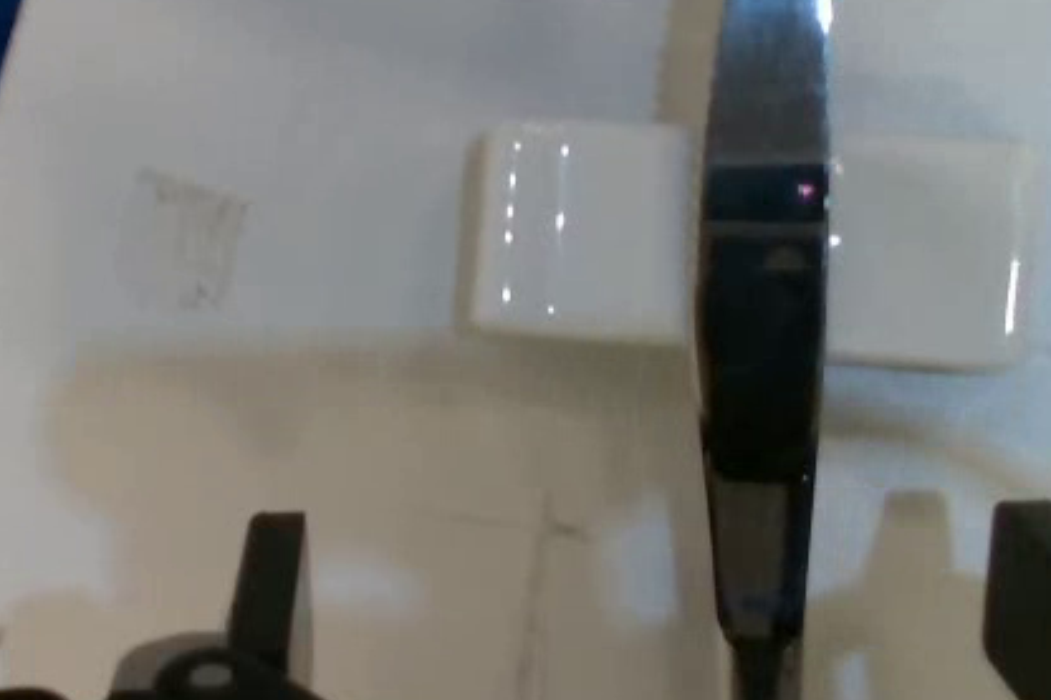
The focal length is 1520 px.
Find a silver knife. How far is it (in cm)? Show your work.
Location: (766, 173)
Edges: (699, 268), (825, 272)
Span in the image = √((825 - 699)² + (272 - 268)²) = 126 px
Real span ≈ 1.6 cm
Distance = focal length × real span / span in the image = 1520 × 1.6 / 126 = 19.3 cm
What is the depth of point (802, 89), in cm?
19.8
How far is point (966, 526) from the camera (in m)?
0.217
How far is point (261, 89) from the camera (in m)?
0.242
